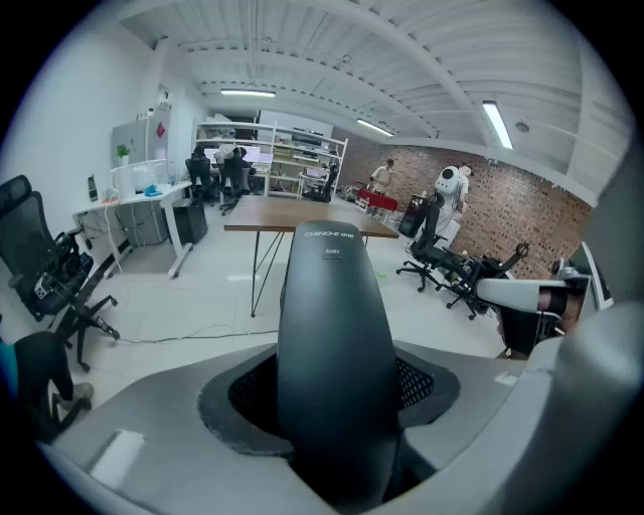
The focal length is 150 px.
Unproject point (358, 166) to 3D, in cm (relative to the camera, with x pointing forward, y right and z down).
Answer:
(529.7, 138.9, -363.3)

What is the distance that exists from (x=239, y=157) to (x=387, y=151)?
4.358m

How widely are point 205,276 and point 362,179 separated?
18.599ft

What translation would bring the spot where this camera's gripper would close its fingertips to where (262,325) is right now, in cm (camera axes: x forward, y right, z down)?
(82.5, -42.1, 39.6)

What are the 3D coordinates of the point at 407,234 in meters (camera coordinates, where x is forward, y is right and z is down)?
(3.346, 2.016, -0.585)

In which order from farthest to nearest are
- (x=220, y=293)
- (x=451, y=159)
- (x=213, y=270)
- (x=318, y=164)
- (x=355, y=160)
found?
1. (x=355, y=160)
2. (x=318, y=164)
3. (x=451, y=159)
4. (x=213, y=270)
5. (x=220, y=293)

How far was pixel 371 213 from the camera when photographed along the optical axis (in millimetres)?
4088

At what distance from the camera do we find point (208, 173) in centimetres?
224.7

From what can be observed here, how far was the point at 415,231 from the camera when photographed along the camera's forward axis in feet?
10.979

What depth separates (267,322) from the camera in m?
0.963

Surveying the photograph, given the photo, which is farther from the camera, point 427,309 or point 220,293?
point 427,309

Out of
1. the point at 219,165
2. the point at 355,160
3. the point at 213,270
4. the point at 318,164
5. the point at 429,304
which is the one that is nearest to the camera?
the point at 213,270

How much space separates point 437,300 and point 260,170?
3.634 m

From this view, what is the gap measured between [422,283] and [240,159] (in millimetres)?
3108

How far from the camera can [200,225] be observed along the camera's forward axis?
1543 mm

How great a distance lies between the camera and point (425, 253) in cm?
149.1

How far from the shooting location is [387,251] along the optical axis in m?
2.371

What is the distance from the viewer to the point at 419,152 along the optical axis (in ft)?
10.087

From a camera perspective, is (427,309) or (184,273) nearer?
(184,273)

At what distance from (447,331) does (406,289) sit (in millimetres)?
632

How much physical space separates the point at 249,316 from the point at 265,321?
123 mm

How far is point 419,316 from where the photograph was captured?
4.164ft

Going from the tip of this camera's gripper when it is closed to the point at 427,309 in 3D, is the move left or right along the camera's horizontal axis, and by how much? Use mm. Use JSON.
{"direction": "right", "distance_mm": 1085}

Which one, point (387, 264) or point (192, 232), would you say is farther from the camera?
point (387, 264)

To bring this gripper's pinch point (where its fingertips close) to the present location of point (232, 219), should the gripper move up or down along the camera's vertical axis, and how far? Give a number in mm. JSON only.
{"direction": "up", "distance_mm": 226}

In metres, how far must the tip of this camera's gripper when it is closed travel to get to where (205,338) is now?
1.057

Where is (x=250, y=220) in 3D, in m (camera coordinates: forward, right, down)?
(0.617, -0.322, -0.169)
